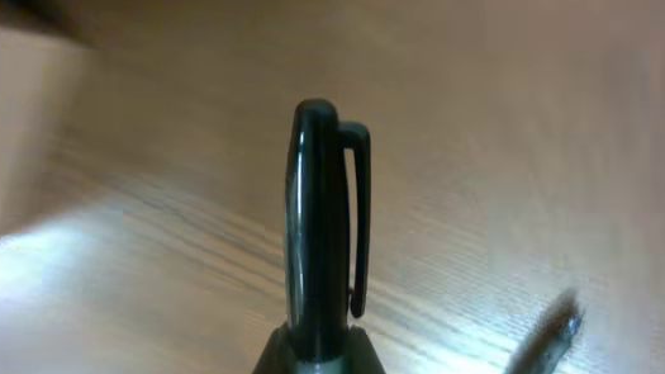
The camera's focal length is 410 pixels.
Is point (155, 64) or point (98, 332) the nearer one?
Point (155, 64).

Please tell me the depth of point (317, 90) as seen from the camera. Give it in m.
0.196 m.

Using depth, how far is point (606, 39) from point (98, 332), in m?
0.307 m.

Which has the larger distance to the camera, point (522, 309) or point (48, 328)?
Point (48, 328).

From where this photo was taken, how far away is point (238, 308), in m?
0.226 m.

